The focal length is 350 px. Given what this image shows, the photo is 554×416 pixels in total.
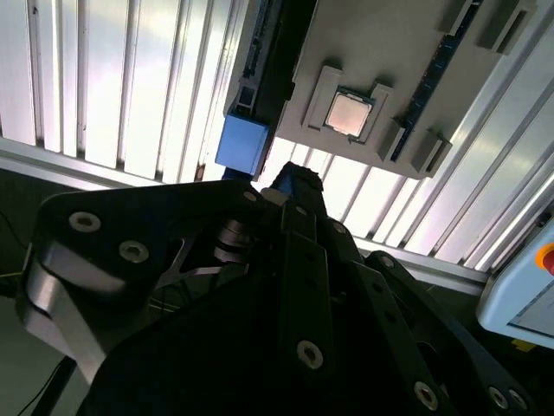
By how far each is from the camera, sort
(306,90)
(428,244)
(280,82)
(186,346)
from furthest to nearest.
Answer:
(428,244)
(306,90)
(280,82)
(186,346)

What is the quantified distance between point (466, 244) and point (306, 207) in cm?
34.2

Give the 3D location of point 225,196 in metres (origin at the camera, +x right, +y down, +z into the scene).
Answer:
(-0.015, -0.003, 0.106)

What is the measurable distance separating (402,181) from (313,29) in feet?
0.57

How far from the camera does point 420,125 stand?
31.2 centimetres

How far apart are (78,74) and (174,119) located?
92 millimetres

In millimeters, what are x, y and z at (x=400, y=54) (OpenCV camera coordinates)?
(103, -125, 280)

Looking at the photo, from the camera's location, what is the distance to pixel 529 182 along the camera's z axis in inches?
13.72

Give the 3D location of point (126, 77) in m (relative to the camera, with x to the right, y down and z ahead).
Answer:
(-0.134, -0.116, 0.308)

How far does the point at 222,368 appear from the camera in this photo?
0.205ft

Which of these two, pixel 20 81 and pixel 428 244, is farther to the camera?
pixel 428 244

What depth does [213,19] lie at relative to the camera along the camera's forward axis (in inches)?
11.03

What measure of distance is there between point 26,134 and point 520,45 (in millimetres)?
460

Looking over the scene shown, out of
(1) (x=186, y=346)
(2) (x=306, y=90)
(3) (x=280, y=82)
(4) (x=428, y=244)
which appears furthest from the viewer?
(4) (x=428, y=244)

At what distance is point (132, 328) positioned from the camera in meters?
0.07

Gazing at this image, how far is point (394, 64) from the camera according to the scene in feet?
0.93

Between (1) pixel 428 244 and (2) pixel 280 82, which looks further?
(1) pixel 428 244

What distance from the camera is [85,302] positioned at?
0.223 ft

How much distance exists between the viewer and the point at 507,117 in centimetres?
31.5

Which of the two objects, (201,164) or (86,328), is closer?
(86,328)

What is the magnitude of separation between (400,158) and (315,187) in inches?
8.24

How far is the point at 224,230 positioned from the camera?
10.7 centimetres

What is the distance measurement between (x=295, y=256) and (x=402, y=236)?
33.1 cm
